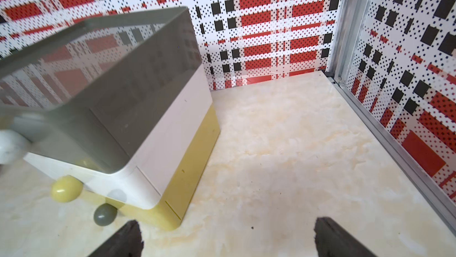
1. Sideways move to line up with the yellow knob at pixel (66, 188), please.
left 18.9 centimetres
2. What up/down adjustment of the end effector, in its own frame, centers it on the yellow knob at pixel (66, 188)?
down 6.8 centimetres
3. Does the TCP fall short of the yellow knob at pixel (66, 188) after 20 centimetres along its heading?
no
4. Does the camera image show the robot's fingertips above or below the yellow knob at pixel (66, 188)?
below
